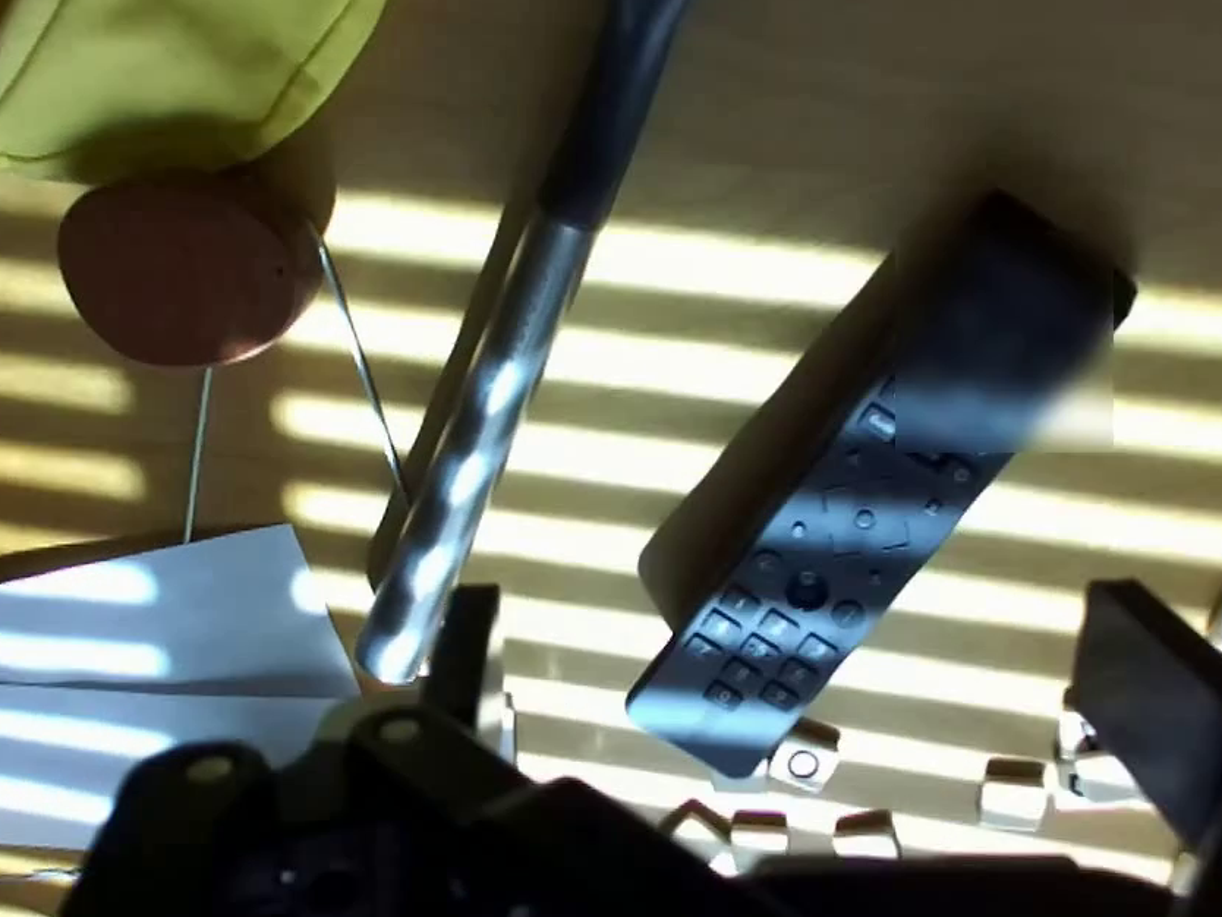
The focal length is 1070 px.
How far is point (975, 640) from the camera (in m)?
0.327
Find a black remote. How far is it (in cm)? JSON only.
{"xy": [1027, 302], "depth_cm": 26.3}
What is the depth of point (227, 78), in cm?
27.0
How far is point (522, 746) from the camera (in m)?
0.371
